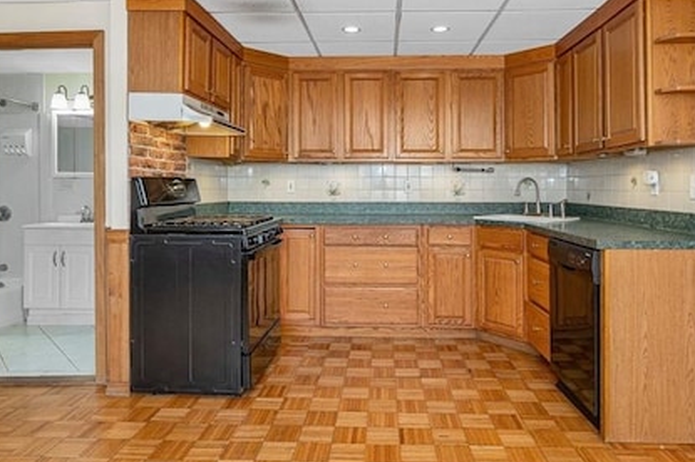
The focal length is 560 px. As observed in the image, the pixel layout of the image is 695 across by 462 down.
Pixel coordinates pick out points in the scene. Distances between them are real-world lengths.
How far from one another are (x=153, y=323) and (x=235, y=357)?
491 millimetres

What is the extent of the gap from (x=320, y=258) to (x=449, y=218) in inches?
40.8

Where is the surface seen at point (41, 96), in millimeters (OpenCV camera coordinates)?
(-2899, -1283, 5335)

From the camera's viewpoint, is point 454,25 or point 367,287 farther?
point 367,287

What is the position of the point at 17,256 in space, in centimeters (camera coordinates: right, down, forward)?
(-309, 23, 541)

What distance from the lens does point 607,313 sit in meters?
2.53

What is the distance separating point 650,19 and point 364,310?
8.71 ft

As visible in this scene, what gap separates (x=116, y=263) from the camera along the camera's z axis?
3.17 meters

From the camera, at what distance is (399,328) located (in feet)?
14.0

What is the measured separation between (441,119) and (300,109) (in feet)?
3.68

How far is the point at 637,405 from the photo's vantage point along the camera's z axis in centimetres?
253

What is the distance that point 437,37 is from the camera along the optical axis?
380cm

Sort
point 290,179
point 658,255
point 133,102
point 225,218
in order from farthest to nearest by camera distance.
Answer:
1. point 290,179
2. point 225,218
3. point 133,102
4. point 658,255

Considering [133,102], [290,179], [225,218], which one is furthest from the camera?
[290,179]

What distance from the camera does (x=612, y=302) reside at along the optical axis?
251 centimetres

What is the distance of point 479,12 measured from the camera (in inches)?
128

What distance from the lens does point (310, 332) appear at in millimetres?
4300

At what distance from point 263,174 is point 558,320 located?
276 centimetres

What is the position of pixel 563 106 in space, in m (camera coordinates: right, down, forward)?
(1.52, -0.88, 3.87)

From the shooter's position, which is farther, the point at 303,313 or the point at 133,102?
the point at 303,313

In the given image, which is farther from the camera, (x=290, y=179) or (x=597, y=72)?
(x=290, y=179)

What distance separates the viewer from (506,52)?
423 cm

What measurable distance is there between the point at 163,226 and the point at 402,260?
1.79 metres
